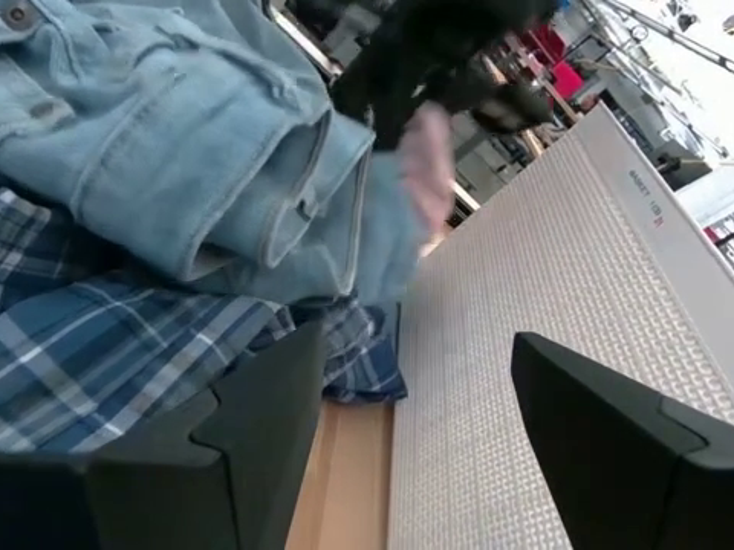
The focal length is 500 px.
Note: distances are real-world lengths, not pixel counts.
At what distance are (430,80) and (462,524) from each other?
0.235 metres

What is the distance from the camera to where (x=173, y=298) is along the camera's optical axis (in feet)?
0.515

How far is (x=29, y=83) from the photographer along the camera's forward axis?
155 mm

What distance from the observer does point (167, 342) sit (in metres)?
0.150

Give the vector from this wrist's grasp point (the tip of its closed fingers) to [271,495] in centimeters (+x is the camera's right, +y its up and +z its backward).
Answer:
(-2.5, -1.5, 3.6)

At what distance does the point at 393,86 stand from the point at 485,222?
4.91 inches

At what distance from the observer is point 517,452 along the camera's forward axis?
0.226 meters

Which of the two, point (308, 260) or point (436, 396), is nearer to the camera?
point (308, 260)

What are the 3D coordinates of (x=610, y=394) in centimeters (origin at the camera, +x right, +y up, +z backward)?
(3.6, -1.8, -7.3)

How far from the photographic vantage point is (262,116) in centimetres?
16.1

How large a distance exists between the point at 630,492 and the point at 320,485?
21.8 centimetres

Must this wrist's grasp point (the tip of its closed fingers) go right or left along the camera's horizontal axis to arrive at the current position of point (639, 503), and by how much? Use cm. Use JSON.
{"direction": "right", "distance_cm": 2.4}

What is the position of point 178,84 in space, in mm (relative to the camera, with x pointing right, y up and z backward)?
(-60, 60, -156)

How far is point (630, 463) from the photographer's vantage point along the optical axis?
2.58 inches

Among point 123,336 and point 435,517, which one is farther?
point 435,517

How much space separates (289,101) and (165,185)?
50mm

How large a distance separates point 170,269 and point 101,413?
0.045 meters

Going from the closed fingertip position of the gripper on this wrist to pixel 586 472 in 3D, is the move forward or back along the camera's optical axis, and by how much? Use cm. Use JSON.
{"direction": "back", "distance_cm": 3.2}

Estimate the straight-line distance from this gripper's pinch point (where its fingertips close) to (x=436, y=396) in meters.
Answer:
0.195

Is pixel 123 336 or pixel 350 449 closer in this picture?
pixel 123 336

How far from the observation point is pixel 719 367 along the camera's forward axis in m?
0.177

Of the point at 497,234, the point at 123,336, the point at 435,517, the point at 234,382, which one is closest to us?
the point at 234,382

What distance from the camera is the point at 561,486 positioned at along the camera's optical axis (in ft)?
0.278

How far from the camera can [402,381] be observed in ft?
1.063

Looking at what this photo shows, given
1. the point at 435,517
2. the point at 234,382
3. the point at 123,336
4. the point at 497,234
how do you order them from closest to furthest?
1. the point at 234,382
2. the point at 123,336
3. the point at 435,517
4. the point at 497,234

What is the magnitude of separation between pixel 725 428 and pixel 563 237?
0.778ft

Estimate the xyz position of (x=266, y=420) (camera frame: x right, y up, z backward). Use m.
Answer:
(-0.014, -0.021, -0.070)
